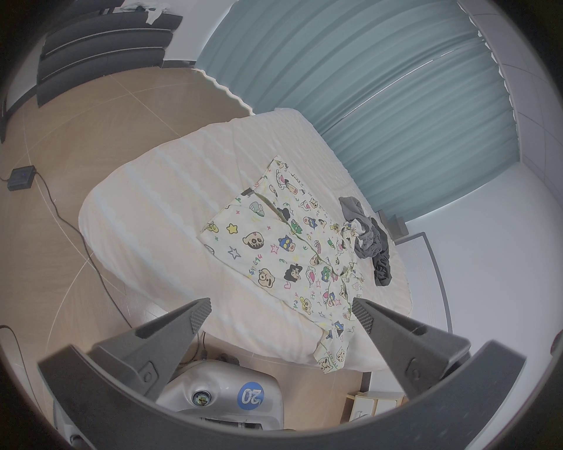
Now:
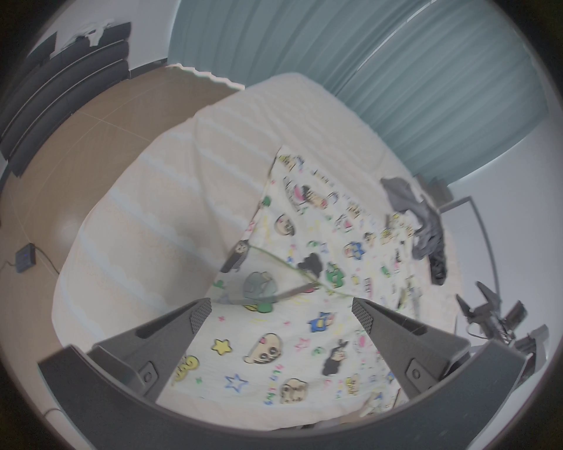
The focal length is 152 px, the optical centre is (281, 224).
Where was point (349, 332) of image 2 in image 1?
[303, 264]
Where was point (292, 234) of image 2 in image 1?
[276, 195]
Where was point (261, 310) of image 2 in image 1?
[257, 216]
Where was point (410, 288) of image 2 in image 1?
[352, 269]
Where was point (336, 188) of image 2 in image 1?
[304, 187]
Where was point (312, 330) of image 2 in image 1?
[280, 245]
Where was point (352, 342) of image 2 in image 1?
[304, 270]
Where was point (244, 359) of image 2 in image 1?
[242, 239]
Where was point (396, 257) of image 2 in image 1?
[342, 244]
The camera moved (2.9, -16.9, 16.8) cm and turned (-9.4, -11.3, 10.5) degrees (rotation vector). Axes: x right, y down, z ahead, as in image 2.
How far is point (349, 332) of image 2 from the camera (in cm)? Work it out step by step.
Same point in image 1: (303, 264)
Lens distortion: too large to triangulate
Depth ≈ 21.7 cm
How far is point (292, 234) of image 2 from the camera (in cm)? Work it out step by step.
Same point in image 1: (276, 195)
Lens distortion: small
Corrected for the turn = (276, 195) rotated by (9.4, 11.3, -10.5) degrees = (299, 166)
Shift in y = 166 - 234 = -68 px
Pixels from centre = 166 - 224 = -58 px
Depth = (focal length * move down - pixels from centre * move ahead) / shift = (152 * (-16.9) - (-58) * 16.8) / (-68) = (-2568.8 - (-974.4)) / (-68) = -1594.4 / (-68) = 23.4 cm
